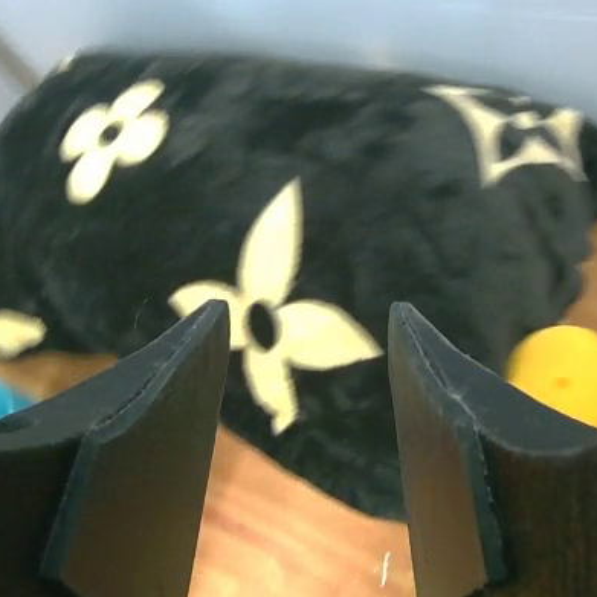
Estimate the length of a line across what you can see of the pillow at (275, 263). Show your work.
Actual span ≈ 31.0 cm
Edge pixels: (221, 418), (344, 68)
Span in pixels = √((344 - 221)² + (418 - 68)²) = 371 px
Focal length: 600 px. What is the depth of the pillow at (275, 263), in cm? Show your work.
Distance = focal length × actual span / span in pixels = 600 × 31.0 / 371 = 50.1 cm
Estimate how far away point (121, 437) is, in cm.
7.3
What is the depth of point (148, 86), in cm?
53.2
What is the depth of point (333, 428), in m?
0.428
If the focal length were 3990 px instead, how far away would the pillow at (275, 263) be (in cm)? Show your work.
Distance = focal length × actual span / span in pixels = 3990 × 31.0 / 371 = 333.4 cm
